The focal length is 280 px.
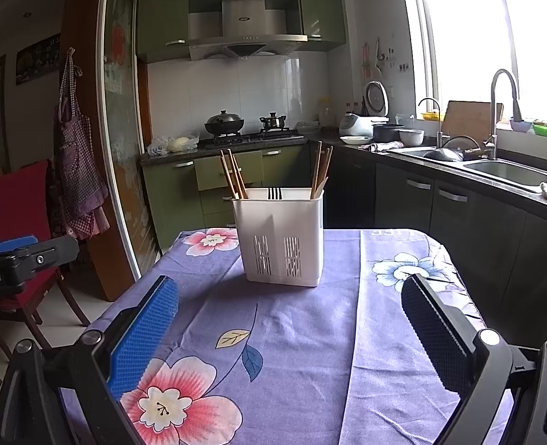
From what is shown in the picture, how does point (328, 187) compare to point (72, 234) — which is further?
point (328, 187)

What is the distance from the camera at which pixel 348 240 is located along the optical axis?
1.999 ft

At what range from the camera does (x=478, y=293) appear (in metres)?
0.72

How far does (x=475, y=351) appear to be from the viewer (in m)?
0.06

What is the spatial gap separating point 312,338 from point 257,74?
2.45 m

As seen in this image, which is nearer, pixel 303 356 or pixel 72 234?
pixel 303 356

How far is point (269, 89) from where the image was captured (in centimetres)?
235.4

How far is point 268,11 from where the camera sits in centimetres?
205.4

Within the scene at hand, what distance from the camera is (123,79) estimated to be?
1.50 meters

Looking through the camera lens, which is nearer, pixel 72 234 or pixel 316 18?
pixel 72 234

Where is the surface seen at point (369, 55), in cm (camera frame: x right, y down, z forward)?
(76.5, -134.1, 183.8)

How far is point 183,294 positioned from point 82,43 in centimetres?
148.0

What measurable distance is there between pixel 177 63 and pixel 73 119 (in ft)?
4.38

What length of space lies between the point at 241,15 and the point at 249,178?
1385 mm

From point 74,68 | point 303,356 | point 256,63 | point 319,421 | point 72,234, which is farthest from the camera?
point 256,63

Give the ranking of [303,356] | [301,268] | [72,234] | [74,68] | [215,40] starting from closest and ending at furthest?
[303,356]
[301,268]
[74,68]
[72,234]
[215,40]

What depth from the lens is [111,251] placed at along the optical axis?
1432mm

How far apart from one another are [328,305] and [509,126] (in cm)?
130.3

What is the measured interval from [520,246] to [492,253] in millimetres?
115

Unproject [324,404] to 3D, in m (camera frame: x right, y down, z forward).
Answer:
(0.053, 0.199, 0.250)

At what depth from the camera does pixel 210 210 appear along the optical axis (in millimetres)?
2057

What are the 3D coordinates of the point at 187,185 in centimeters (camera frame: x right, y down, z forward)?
(-63.1, -26.6, 193.7)

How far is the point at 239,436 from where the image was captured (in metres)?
0.22
